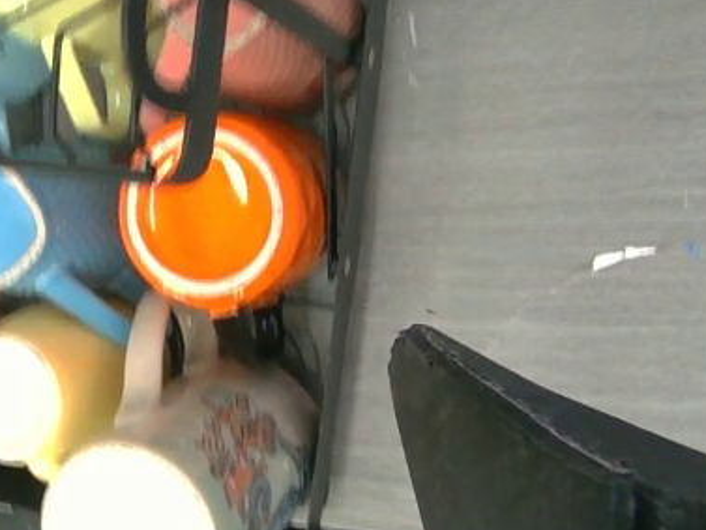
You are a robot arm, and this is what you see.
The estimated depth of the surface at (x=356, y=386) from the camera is 44.6cm.
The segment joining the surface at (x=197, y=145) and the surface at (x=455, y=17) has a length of 25.7cm.
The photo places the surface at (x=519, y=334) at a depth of 43.0cm.
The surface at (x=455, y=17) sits 42.1cm from the camera.
